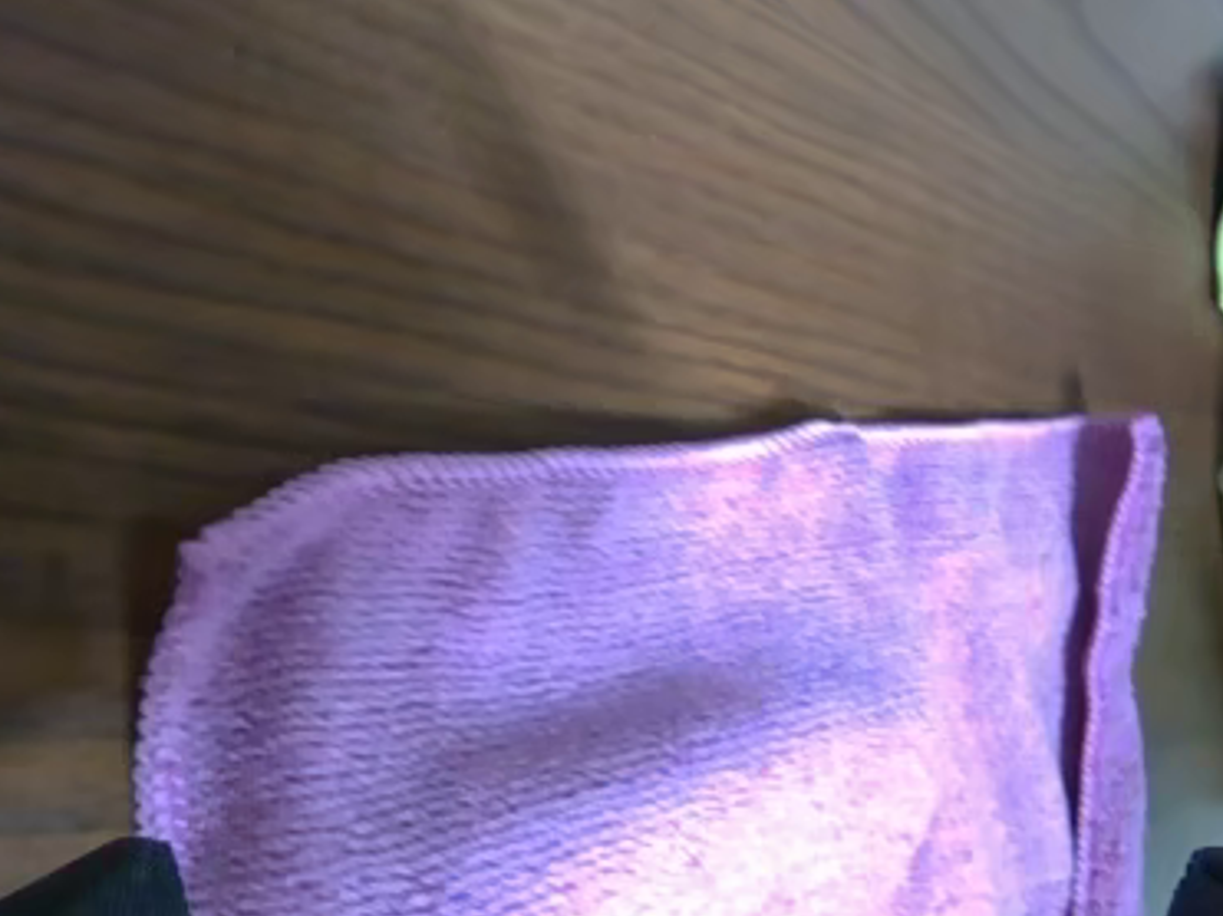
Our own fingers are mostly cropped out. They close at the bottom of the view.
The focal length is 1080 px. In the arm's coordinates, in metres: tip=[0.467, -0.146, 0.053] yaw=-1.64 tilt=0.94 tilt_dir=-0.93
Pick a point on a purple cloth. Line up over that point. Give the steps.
Purple cloth: at (644, 792)
Where the gripper would land: (331, 814)
Error right in the picture ≈ 0.050 m
Error up in the picture ≈ -0.002 m
Picture right, in the arm's axes = (cos(yaw), sin(yaw)) = (cos(-1.64), sin(-1.64)) = (-0.069, -0.998)
Picture up, in the arm's axes = (-sin(yaw), cos(yaw)) = (0.998, -0.069)
Move = error right * picture right + error up * picture up = 0.050 * (-0.069, -0.998) + (-0.002) * (0.998, -0.069) = (-0.005, -0.050) m
Goal = tip + move = (0.467, -0.146) + (-0.005, -0.050) = (0.462, -0.196) m
Distance to move = sqrt((-0.005)^2 + (-0.050)^2) = 0.050 m
Lined up before moving (within 0.02 m)? 0.050 >= 0.02, so no
